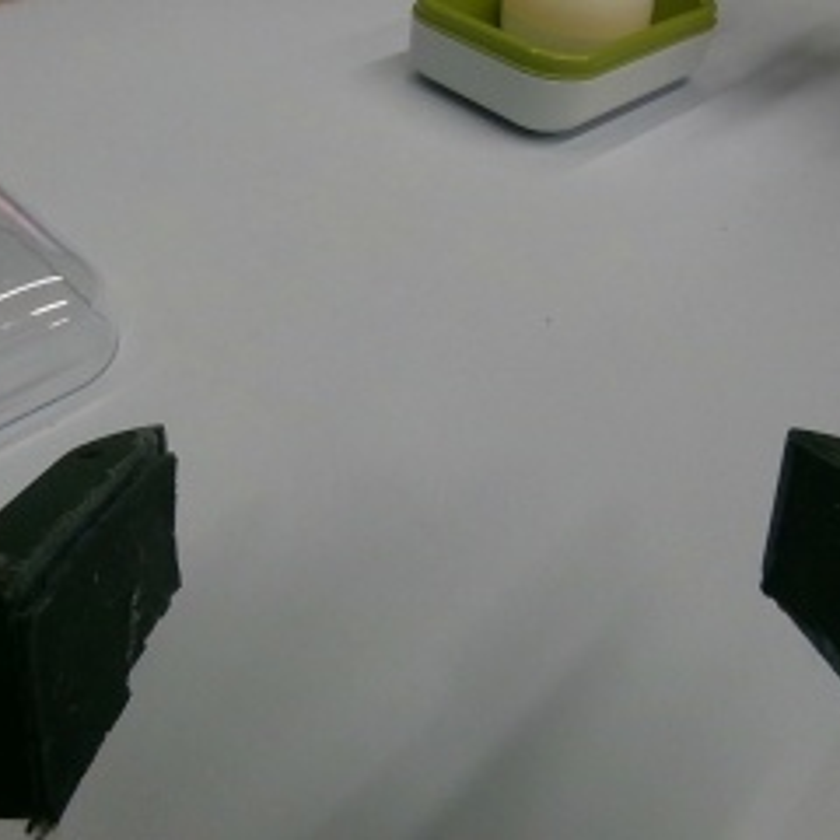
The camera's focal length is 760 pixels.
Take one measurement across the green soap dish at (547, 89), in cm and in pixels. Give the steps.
Actual size ≈ 12.8 cm
Edges: (414, 66), (694, 66)
Size in pixels = 694 - 414 = 280 px
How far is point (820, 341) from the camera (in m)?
0.249
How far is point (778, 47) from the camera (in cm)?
41.1
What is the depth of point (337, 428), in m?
0.207
